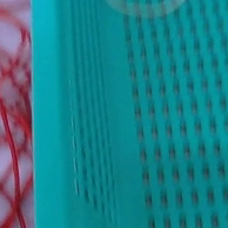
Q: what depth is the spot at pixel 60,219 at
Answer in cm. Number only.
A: 18
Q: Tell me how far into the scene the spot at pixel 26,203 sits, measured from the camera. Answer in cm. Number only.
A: 29
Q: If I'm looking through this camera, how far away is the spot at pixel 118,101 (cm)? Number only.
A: 31
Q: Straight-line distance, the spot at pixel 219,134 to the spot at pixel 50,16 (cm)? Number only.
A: 14
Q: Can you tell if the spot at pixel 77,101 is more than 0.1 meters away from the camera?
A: Yes.
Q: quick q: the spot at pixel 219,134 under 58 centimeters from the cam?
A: Yes.
